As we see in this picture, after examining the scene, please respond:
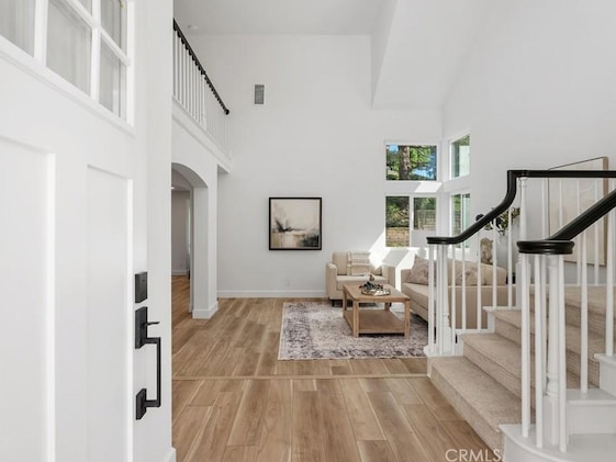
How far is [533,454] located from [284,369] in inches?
81.1

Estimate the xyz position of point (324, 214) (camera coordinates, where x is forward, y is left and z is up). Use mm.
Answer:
(7238, -314, 317)

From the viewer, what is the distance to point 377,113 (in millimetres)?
7249

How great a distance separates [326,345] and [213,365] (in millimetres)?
1259

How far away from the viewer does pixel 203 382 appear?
307cm

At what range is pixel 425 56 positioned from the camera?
20.0ft

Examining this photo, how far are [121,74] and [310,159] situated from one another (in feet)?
20.0

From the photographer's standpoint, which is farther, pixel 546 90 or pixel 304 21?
pixel 304 21

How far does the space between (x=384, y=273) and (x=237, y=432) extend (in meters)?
4.74

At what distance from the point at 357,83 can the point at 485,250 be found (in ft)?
12.9

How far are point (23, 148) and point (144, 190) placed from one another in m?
0.60

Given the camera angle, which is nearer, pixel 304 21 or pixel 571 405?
pixel 571 405

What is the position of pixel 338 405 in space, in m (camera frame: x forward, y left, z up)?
(2.67, -0.22, -1.24)

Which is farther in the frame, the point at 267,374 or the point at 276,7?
the point at 276,7

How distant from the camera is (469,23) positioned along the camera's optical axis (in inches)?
220

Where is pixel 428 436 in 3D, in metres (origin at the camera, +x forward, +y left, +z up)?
(2.28, -0.73, -1.24)

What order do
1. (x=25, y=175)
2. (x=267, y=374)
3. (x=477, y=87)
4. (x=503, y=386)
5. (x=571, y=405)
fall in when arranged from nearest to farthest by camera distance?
(x=25, y=175) < (x=571, y=405) < (x=503, y=386) < (x=267, y=374) < (x=477, y=87)

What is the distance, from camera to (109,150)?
41.6 inches

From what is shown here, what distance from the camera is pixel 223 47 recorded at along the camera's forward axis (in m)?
7.18

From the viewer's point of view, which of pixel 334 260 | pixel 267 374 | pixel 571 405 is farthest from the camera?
pixel 334 260

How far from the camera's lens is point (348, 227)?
23.8 ft

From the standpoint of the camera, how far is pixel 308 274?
726 centimetres

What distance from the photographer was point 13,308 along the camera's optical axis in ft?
2.28
